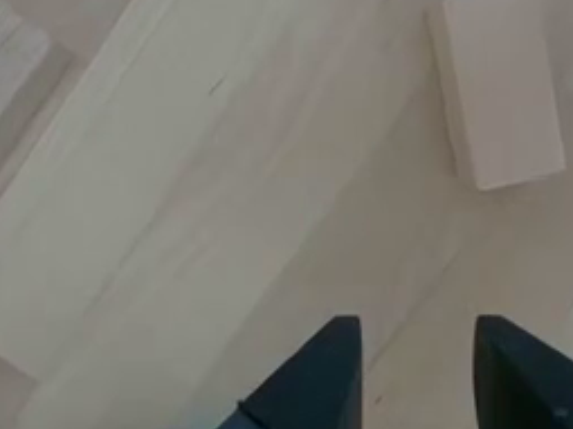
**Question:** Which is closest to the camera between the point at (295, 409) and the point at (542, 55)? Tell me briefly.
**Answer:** The point at (295, 409) is closer.

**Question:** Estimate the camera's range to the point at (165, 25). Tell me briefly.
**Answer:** Looks like 24.9 cm.

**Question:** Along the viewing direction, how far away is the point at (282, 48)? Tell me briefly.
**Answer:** The point at (282, 48) sits about 25.0 cm away.

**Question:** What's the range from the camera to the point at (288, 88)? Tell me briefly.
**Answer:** Maybe 25.2 cm.

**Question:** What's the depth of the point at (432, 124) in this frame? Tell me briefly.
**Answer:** 25.4 cm from the camera.

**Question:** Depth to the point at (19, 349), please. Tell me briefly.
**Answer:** It's about 26.8 cm away.

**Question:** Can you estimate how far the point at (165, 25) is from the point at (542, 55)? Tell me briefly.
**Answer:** Looks like 12.4 cm.

